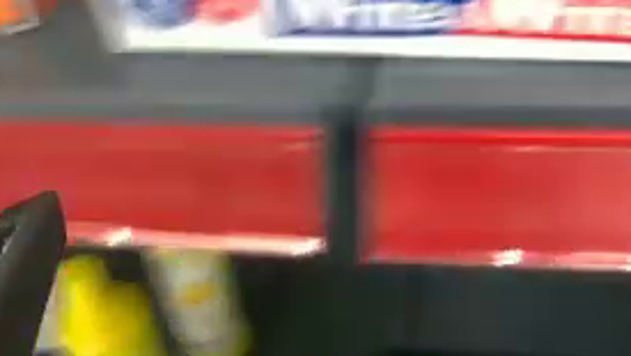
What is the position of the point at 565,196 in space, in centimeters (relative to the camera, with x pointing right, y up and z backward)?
(7.1, -0.6, -21.7)

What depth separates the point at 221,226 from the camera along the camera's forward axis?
0.780 ft

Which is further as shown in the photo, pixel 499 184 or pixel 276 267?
pixel 276 267

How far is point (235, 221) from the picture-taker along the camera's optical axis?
237 mm

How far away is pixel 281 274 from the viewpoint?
71.1 cm

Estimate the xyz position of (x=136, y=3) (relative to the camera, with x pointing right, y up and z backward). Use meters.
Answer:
(-0.057, 0.055, -0.247)

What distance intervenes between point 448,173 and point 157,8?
0.352ft

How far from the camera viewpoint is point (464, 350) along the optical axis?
25.23 inches

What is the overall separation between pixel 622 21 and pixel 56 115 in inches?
6.75

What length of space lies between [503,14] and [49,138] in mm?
145

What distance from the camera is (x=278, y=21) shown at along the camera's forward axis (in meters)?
0.241

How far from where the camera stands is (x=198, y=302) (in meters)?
0.605

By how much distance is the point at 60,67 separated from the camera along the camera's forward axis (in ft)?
0.835

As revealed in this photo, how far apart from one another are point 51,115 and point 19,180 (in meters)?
0.026

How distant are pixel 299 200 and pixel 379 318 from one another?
18.02 inches

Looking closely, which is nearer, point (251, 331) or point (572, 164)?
point (572, 164)

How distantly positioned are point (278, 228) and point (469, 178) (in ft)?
0.197

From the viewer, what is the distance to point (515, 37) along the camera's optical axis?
22.9 centimetres

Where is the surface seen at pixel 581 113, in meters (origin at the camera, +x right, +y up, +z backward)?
(0.075, 0.017, -0.217)

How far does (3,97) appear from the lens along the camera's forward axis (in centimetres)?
24.3

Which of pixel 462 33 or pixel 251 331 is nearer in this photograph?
pixel 462 33
